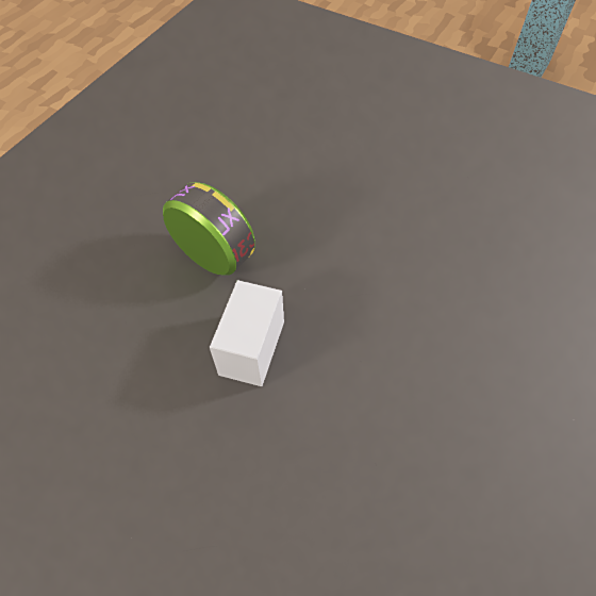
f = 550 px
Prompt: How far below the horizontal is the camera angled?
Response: About 58°

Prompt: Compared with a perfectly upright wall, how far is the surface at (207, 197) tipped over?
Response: About 86°

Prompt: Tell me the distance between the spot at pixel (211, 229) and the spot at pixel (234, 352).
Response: About 107 mm

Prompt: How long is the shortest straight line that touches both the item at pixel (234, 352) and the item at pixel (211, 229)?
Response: About 25 mm

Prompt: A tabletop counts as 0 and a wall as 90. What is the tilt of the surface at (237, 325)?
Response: About 0°

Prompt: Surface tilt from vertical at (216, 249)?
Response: About 1°

